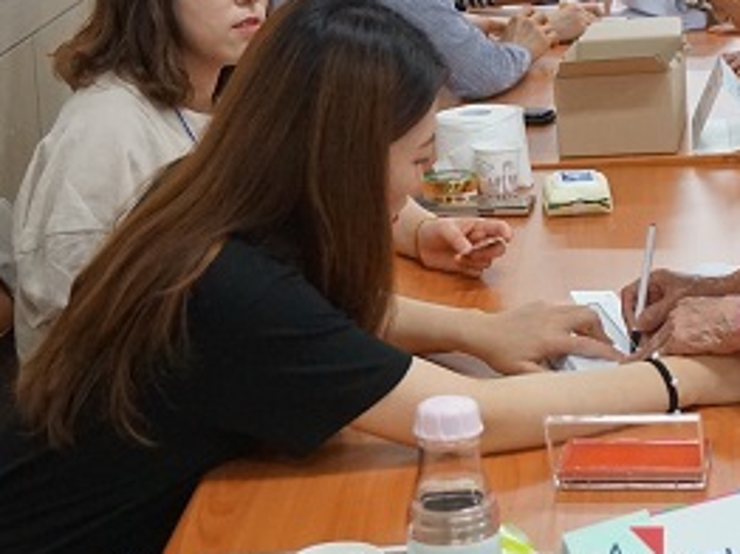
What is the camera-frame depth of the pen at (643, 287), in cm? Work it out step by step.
Edge pixels: (654, 224), (633, 348)
Real span across the line of sight ≈ 13.9 cm
Span in the image = √((654 - 633)² + (348 - 224)²) = 126 px
Focal length ≈ 2300 px
Depth = focal length × real span / span in the image = 2300 × 13.9 / 126 = 253.7 cm
